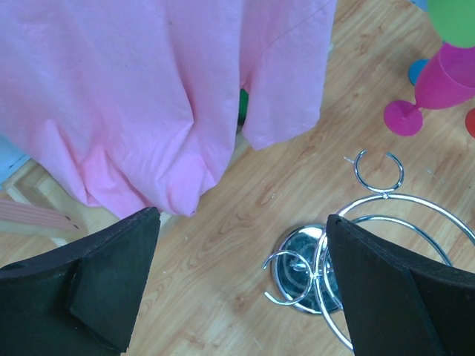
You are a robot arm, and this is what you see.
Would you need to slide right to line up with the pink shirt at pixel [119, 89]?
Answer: No.
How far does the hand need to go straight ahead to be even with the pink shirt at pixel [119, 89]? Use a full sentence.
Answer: Only counting the approach direction, the pink shirt at pixel [119, 89] is forward of the fingertip plane by 21.5 cm.
